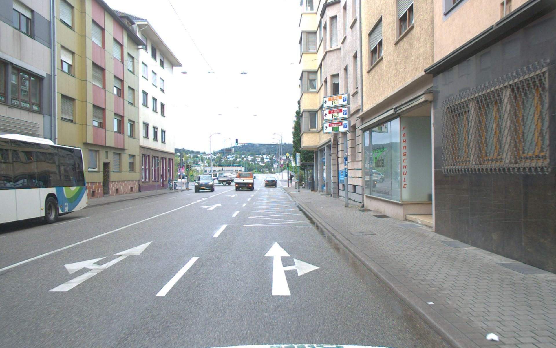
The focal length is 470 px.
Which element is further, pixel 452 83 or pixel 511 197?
pixel 452 83

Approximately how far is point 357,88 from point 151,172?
109 feet

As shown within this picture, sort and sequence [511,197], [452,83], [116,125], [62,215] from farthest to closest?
1. [116,125]
2. [62,215]
3. [452,83]
4. [511,197]

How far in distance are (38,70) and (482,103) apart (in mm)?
24457

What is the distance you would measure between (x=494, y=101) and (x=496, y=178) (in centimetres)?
141

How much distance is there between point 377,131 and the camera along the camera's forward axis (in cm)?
2097

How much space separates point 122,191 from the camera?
4070 centimetres

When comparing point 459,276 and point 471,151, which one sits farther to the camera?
point 471,151

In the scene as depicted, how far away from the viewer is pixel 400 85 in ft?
48.1

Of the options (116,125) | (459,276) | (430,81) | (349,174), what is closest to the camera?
(459,276)

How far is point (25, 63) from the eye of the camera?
80.4 feet

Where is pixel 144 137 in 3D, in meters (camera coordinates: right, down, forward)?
(-14.08, -3.33, 47.70)

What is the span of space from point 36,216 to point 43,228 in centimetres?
53

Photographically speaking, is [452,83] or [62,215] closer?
[452,83]

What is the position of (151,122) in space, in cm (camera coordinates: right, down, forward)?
(-1421, -499, 5058)

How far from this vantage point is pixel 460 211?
10.1m

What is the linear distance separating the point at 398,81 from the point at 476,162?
6.28 m

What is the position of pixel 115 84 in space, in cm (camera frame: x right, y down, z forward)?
(-1380, -682, 3860)

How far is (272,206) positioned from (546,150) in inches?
736

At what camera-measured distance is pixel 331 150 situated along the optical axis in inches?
1332

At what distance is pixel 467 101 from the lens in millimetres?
9535

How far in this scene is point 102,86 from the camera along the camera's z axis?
1399 inches

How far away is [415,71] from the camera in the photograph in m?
13.1
